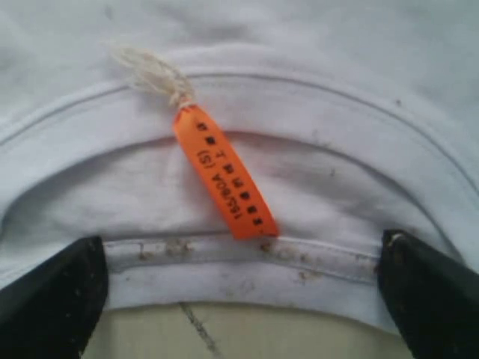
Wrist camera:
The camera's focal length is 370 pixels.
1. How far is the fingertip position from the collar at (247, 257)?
0.3cm
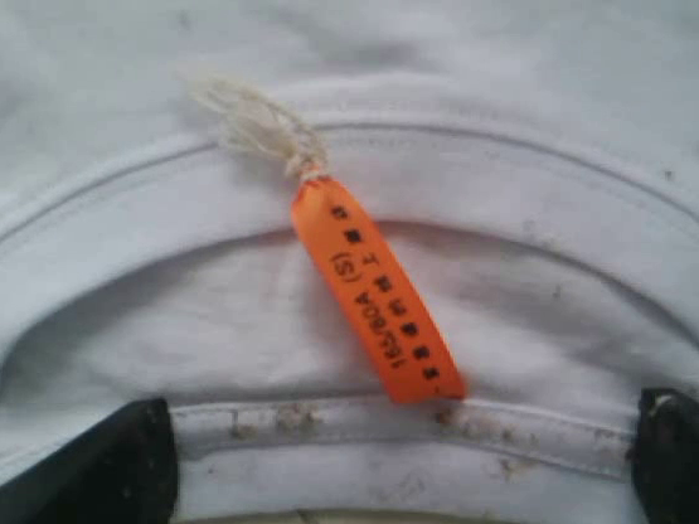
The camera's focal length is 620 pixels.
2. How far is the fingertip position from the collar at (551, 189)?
5.4cm
